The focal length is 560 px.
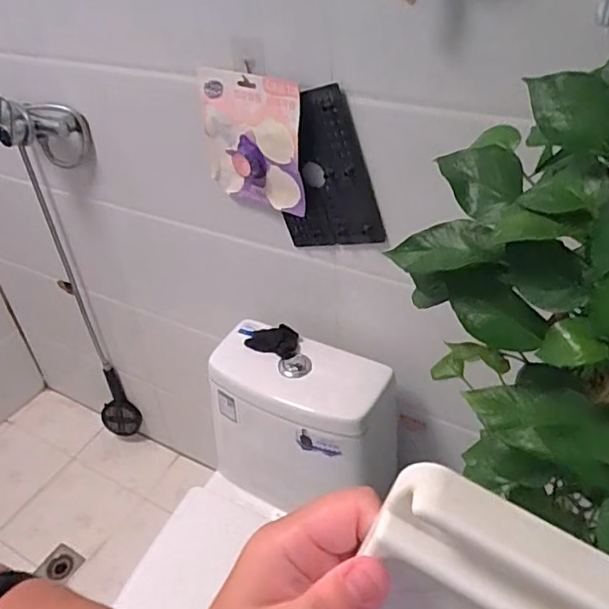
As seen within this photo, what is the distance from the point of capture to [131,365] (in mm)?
1696

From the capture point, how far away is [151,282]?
1.407 m

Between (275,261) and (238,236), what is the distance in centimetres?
8.8

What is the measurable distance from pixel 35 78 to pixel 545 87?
1100 mm

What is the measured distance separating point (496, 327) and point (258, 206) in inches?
25.23

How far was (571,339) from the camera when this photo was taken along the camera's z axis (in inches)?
14.77

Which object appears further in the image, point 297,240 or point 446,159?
point 297,240

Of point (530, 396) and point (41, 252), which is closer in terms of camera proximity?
point (530, 396)

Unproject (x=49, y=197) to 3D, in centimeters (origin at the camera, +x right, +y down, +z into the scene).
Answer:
(-63.1, -26.5, 138.1)

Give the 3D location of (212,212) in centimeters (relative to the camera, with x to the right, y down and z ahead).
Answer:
(-18.3, -18.3, 111.8)

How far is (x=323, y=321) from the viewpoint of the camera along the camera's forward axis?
1.146 metres

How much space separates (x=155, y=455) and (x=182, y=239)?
91.5 cm

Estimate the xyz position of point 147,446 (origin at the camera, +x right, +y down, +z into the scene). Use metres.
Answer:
(-0.524, 0.473, 1.858)

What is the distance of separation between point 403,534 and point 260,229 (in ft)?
2.946

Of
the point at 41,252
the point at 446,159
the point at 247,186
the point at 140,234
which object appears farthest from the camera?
the point at 41,252

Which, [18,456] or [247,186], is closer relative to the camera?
[247,186]

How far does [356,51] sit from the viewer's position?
2.830ft

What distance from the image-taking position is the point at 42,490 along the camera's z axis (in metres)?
1.833

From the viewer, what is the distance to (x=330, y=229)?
974 millimetres

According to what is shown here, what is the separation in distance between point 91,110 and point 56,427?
1.295 m

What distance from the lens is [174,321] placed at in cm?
144.7

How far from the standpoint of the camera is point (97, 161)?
1216mm

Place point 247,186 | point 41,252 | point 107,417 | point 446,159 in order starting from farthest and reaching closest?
point 107,417 > point 41,252 > point 247,186 > point 446,159
